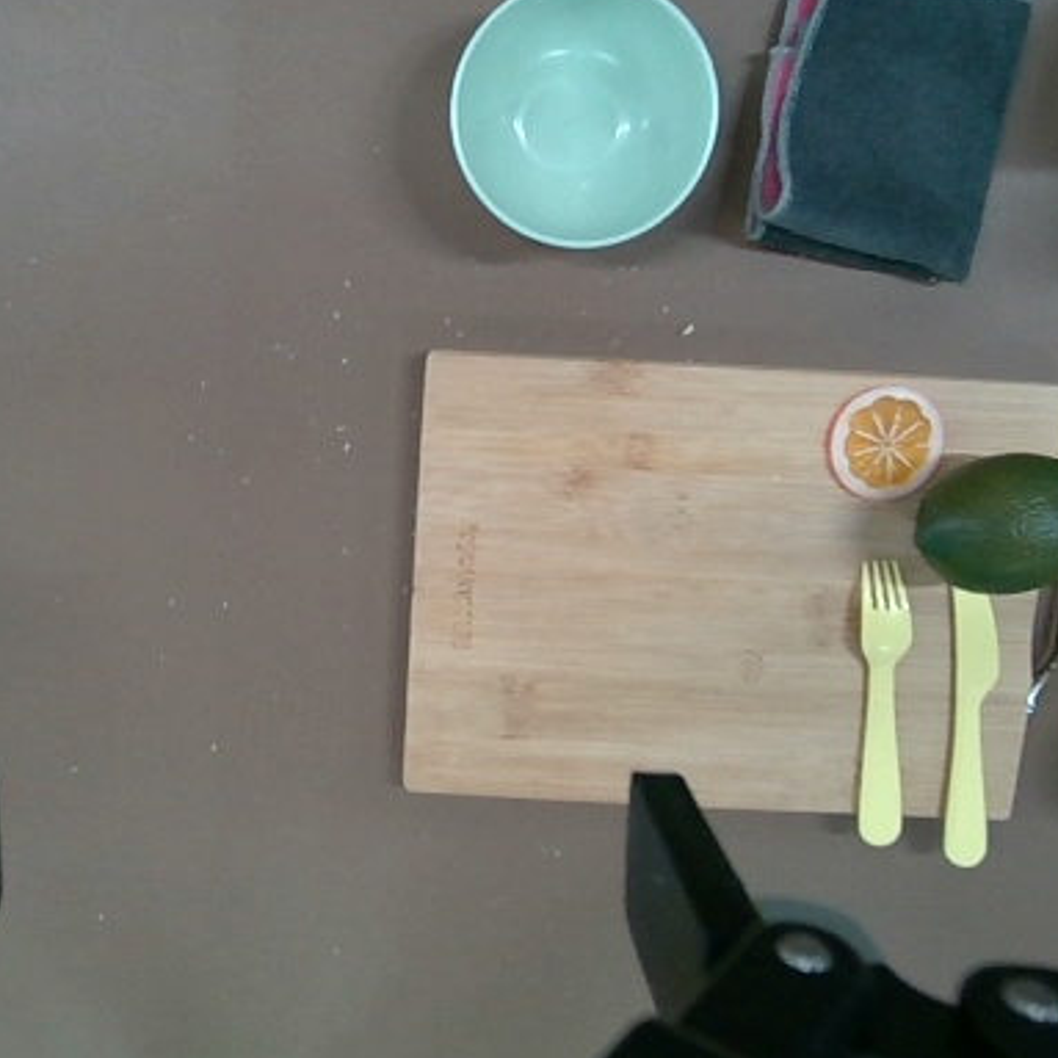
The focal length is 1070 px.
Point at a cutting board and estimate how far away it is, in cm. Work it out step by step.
Location: (642, 540)
Opposite edges: (728, 805), (750, 369)
Size in the image = sqrt((750 - 728)^2 + (805 - 369)^2) = 437 px
Real size: about 23.6 cm
Depth = focal length * real size / size in the image = 1070 * 23.6 / 437 = 57.8 cm
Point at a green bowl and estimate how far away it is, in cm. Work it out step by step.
Location: (587, 87)
Opposite edges: (451, 110), (716, 110)
Size in the image = 716 - 451 = 265 px
Real size: about 11.8 cm
Depth = focal length * real size / size in the image = 1070 * 11.8 / 265 = 47.6 cm
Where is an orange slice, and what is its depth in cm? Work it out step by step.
Location: (888, 437)
Opposite edges: (830, 441), (943, 441)
Size in the image = 943 - 830 = 113 px
Real size: about 5.6 cm
Depth = focal length * real size / size in the image = 1070 * 5.6 / 113 = 53.0 cm
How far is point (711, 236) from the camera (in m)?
0.534
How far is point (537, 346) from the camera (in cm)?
54.5
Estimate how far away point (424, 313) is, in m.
0.544
